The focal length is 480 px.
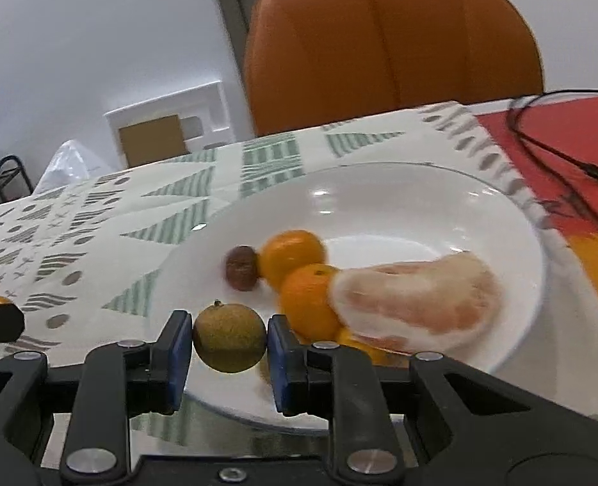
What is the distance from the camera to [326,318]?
221 millimetres

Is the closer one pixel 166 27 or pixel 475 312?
pixel 475 312

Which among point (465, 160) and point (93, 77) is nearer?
point (465, 160)

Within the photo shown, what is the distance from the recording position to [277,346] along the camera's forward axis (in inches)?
4.38

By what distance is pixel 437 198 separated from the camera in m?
0.283

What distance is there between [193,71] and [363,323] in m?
1.605

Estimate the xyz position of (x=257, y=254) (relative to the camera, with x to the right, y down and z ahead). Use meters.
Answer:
(-0.024, 0.007, 0.283)

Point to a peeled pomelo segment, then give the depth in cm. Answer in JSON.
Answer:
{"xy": [418, 305], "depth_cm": 20.3}

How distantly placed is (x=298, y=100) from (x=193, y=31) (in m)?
1.078

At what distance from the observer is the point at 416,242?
0.282 meters

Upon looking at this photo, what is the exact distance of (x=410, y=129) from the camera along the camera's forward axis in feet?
1.465

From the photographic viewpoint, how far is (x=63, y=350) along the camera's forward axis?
0.905 ft

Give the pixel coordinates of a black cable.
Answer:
(591, 170)

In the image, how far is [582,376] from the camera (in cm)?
18.4

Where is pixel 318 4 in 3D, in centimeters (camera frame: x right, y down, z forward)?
(3.9, -36.7, 67.6)

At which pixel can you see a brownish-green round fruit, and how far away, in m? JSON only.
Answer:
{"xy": [229, 337], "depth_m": 0.125}

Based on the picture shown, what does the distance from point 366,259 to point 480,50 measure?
0.557 m

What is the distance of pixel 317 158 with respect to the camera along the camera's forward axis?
0.429 meters

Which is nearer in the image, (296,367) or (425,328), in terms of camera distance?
(296,367)

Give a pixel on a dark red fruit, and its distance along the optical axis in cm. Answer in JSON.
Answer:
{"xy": [242, 267], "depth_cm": 27.7}

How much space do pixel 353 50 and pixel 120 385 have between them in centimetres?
71.1
